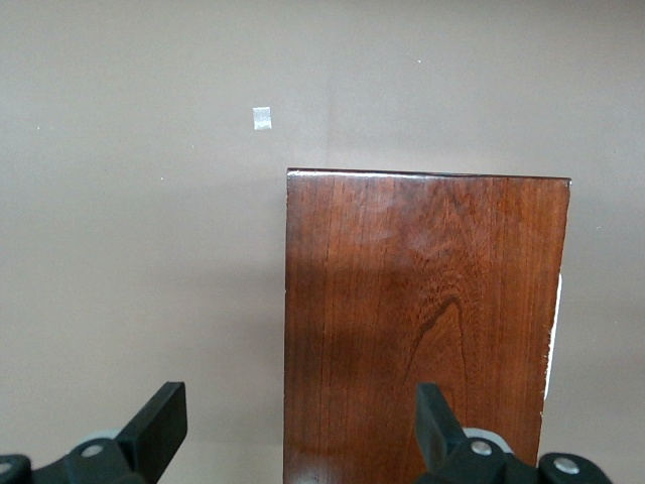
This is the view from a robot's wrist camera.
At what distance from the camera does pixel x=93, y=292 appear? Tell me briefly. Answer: Estimated at 22.8 in.
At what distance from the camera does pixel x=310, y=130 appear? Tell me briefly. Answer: Estimated at 21.5 in.
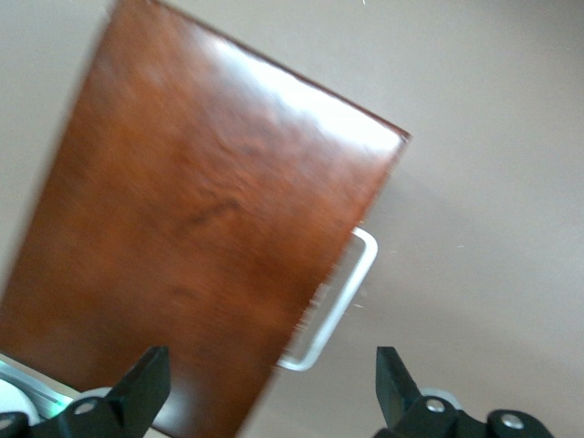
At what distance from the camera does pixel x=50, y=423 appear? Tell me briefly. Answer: Estimated at 4.2 in.
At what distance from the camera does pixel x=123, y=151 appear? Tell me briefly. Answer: Estimated at 11.4 in.
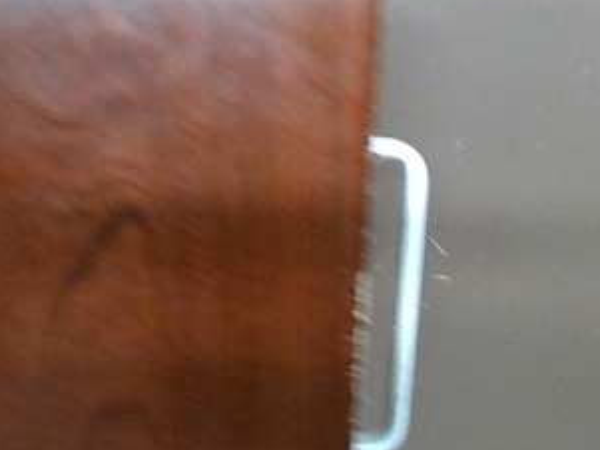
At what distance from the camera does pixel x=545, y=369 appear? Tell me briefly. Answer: Estimated at 23.0 in.
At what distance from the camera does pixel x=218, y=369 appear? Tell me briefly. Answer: Estimated at 13.2 in.
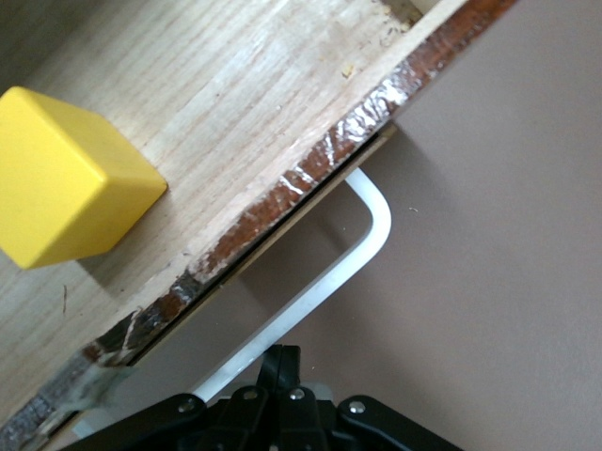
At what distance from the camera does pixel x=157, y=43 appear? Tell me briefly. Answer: Estimated at 7.0 in.
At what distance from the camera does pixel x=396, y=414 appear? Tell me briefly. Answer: Estimated at 4.1 in.
